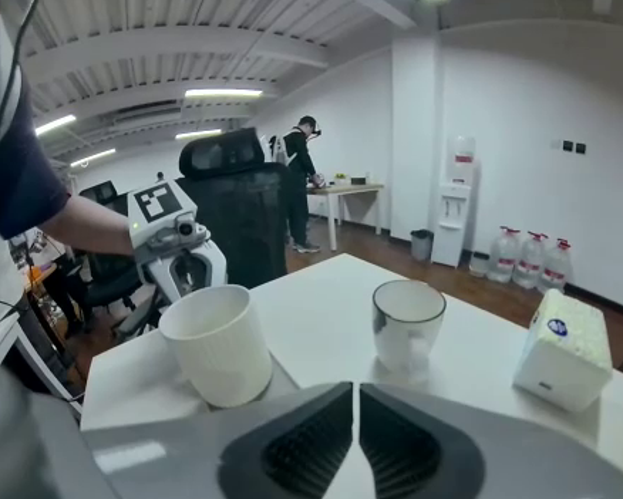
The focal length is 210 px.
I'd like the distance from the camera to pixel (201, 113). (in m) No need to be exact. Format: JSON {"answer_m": 4.37}
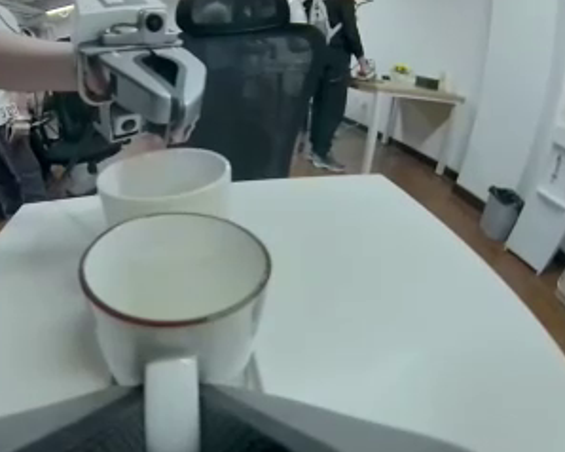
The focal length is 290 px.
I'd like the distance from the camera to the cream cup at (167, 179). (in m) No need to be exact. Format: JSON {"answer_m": 0.18}
